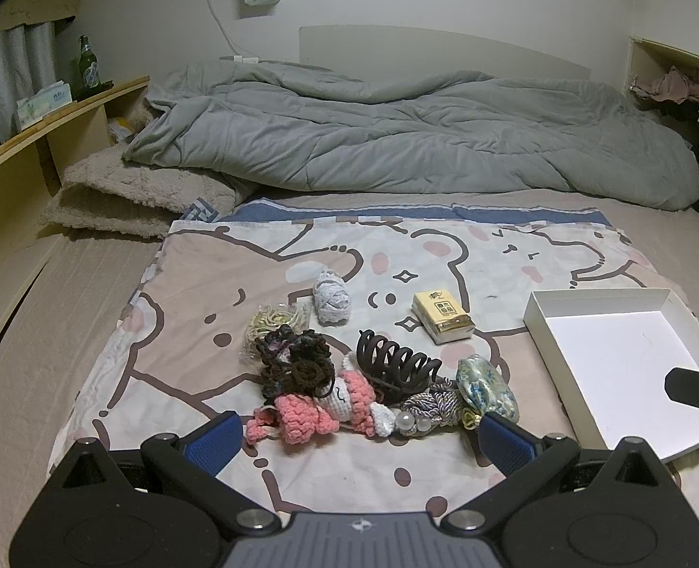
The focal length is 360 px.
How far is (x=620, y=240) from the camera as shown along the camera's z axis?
62.1cm

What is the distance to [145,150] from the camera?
0.611 metres

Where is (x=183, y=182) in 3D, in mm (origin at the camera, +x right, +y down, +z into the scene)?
(-346, -221, 677)

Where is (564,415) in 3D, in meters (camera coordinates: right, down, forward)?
(0.246, 0.143, 0.335)

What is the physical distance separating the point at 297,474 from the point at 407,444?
0.113 metres

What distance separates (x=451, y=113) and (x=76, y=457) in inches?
43.27

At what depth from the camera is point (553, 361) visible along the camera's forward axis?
1.235 ft

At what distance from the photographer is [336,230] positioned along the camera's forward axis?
2.049 ft

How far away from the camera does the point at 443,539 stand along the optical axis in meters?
0.049

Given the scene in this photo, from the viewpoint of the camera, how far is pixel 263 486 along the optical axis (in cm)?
29.4

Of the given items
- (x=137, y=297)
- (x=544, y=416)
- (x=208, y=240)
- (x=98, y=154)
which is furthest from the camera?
(x=98, y=154)

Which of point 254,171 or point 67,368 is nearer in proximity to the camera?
point 67,368

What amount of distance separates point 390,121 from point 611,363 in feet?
2.558

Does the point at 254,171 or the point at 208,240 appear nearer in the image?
the point at 208,240

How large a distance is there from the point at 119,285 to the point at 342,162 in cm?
52.8

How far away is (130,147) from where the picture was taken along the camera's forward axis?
59.8 cm

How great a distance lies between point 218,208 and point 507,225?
0.589 m

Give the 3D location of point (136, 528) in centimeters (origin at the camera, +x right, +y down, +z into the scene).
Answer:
(-4.0, 4.3, 4.5)

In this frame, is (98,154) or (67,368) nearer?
(67,368)

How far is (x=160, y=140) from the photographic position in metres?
0.610

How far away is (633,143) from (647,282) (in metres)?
0.725

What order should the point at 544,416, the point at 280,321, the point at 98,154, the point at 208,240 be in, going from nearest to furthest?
the point at 544,416 < the point at 280,321 < the point at 208,240 < the point at 98,154

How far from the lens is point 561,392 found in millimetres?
352
